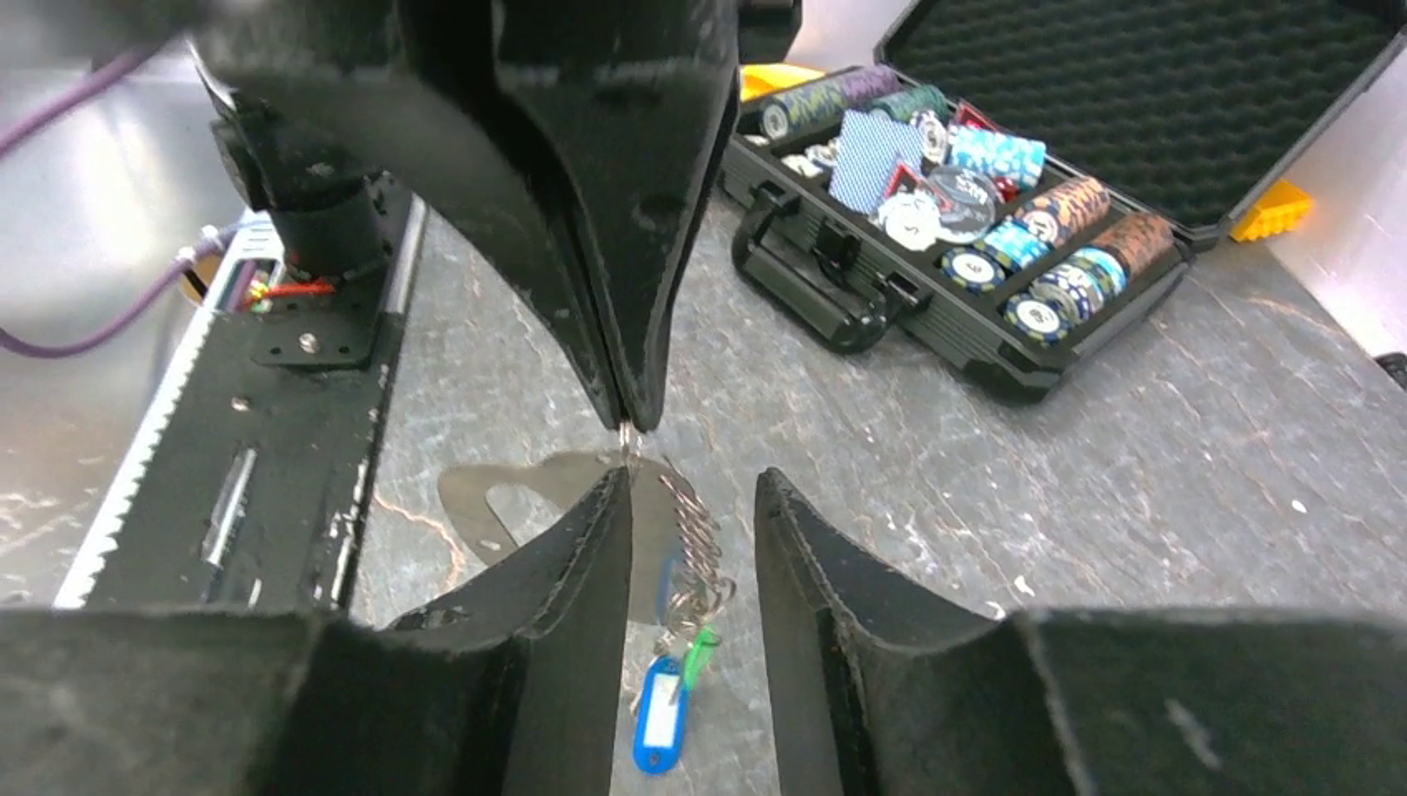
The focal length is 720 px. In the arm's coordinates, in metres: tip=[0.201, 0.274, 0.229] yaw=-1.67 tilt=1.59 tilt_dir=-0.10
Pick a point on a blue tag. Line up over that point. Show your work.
Blue tag: at (661, 692)
Where the gripper would land: (646, 751)
Gap right in the image ≈ 0.005 m
Gap up in the image ≈ 0.024 m
Image right, in the arm's axes = (cos(yaw), sin(yaw)) = (cos(-1.67), sin(-1.67)) = (-0.099, -0.995)
Image up, in the arm's axes = (-sin(yaw), cos(yaw)) = (0.995, -0.099)
Move = gap right × image right + gap up × image up = 0.005 × (-0.099, -0.995) + 0.024 × (0.995, -0.099) = (0.023, -0.007) m
Goal = tip + move = (0.201, 0.274) + (0.023, -0.007) = (0.224, 0.267) m
Distance to move = √(0.023² + (-0.007)²) = 0.024 m
Lined up before the move (within 0.02 m)? 0.024 ≥ 0.02, so no
